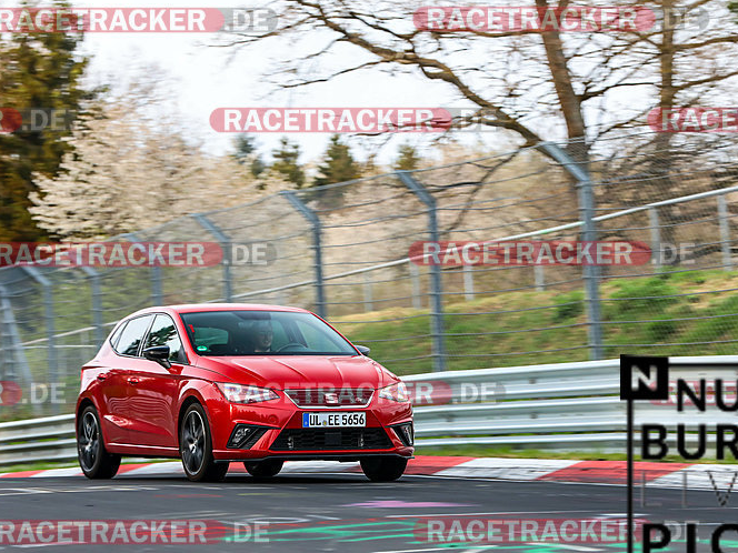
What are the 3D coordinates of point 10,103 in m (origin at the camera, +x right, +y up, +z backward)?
(-11.80, 5.69, -43.84)

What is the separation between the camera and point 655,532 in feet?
21.9

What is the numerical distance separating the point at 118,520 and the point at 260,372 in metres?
2.48

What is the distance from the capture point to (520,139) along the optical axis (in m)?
21.3

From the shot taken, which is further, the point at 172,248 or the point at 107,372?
the point at 172,248

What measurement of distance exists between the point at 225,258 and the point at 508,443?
5077 mm

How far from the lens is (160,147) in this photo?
35474mm

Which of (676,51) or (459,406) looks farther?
(676,51)

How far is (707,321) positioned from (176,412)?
5.03m

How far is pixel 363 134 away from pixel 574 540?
15.1 m

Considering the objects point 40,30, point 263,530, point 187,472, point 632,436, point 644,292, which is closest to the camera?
point 632,436

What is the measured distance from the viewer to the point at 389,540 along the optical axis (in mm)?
6852

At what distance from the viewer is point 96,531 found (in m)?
7.46

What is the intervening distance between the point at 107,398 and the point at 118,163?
2406 centimetres

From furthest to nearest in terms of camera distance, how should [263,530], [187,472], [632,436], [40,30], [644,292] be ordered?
[40,30]
[644,292]
[187,472]
[263,530]
[632,436]

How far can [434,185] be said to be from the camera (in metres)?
13.8

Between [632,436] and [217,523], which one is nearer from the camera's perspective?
[632,436]

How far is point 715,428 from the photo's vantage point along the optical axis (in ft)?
16.2

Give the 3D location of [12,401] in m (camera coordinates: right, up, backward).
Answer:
(-5.71, -2.00, -21.32)

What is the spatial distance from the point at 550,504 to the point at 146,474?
5.94m

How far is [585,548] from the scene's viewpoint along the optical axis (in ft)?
21.3

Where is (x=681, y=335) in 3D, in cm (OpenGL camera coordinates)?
(290, -55, -1241)

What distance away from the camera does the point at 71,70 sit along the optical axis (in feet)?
144
